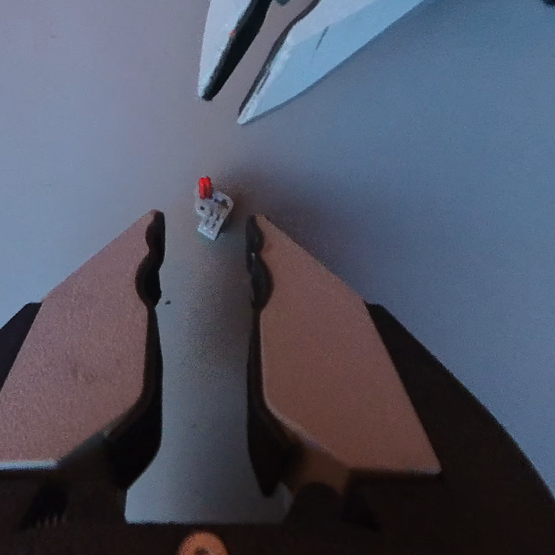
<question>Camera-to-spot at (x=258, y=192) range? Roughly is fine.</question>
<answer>7 inches</answer>
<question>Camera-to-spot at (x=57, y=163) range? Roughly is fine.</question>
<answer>7 inches</answer>
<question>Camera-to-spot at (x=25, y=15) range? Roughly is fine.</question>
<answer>7 inches</answer>
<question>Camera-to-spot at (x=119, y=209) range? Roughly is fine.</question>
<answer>7 inches</answer>
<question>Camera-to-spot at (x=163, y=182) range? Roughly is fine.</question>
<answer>7 inches</answer>
